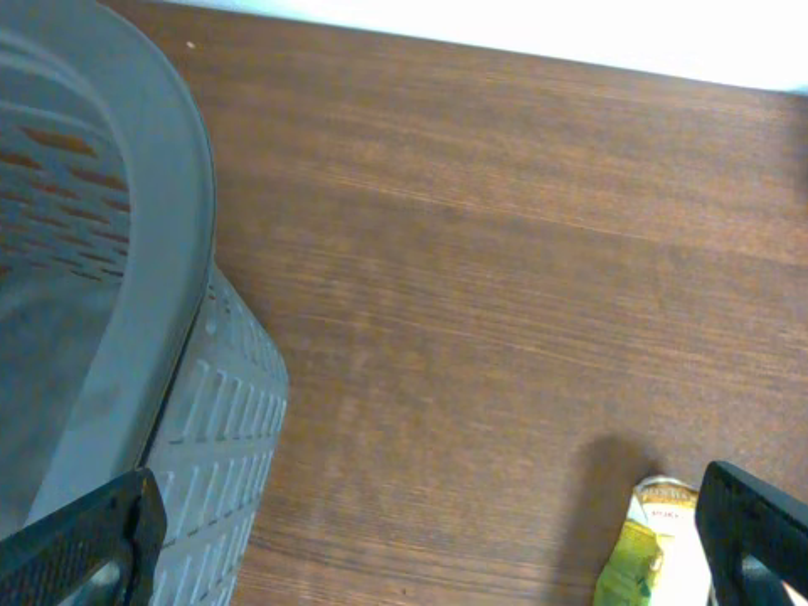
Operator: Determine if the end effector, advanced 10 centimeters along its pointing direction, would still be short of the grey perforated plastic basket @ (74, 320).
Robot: yes
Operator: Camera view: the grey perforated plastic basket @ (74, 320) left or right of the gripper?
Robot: left
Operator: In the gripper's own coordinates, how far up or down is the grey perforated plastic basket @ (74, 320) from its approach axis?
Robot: down: 10.6 centimeters
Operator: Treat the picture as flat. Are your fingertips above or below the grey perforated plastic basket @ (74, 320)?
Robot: below
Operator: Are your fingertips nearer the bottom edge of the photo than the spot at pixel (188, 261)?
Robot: yes
